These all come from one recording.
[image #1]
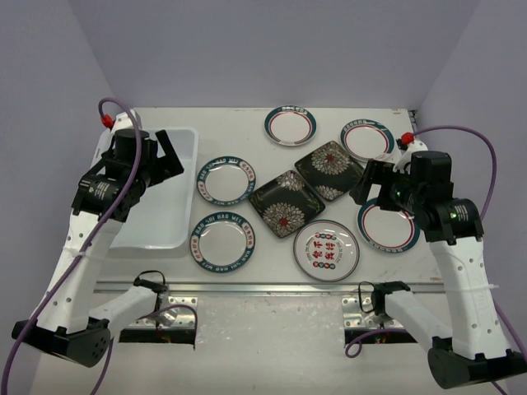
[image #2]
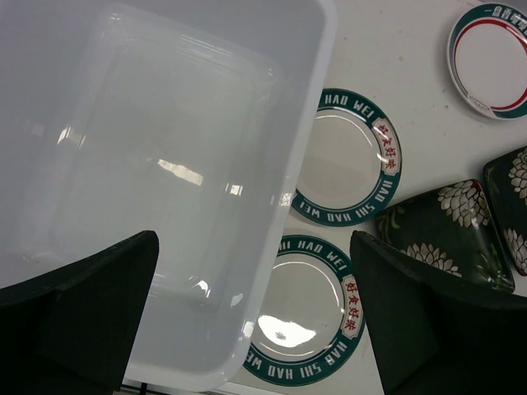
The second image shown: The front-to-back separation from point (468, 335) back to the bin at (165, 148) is 36.1 cm.
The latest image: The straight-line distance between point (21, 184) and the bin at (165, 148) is 17.0 cm.
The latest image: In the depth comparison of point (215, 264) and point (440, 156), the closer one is point (215, 264).
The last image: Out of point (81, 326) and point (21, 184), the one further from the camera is point (21, 184).
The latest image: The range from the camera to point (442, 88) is 51.6 cm.
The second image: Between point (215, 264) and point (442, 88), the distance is 45.1 cm.
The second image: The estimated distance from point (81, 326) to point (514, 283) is 58.2 cm.
